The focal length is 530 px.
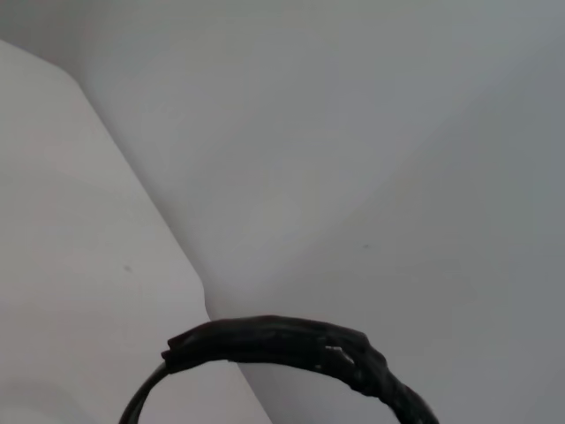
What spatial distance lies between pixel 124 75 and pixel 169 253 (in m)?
0.29

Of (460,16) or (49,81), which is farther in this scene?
(49,81)

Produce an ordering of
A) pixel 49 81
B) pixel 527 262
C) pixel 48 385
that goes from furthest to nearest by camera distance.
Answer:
pixel 49 81
pixel 527 262
pixel 48 385

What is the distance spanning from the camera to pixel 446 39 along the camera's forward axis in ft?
1.57

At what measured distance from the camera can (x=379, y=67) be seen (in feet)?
1.67

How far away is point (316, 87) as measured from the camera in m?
0.54

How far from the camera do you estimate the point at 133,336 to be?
0.41 m

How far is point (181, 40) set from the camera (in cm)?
66.6

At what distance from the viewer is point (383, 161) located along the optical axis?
49.0 centimetres

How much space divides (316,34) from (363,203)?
0.19 m

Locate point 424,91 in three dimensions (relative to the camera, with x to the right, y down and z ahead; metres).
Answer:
(0.121, -0.109, 0.480)

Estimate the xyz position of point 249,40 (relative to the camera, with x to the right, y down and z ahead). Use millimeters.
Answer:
(-44, -195, 605)

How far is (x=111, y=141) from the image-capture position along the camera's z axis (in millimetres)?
681

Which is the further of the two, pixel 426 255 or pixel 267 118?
pixel 267 118

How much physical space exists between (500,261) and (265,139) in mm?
268

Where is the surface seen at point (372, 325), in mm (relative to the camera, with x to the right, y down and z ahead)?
(74, 98, 467)

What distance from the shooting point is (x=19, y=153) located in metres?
0.51

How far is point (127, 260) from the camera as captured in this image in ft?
1.62

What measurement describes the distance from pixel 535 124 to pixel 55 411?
0.39m

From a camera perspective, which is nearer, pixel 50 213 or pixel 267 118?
pixel 50 213

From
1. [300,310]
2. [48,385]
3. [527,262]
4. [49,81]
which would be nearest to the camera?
[48,385]

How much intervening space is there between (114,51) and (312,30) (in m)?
0.32

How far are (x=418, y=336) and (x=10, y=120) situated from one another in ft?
1.46
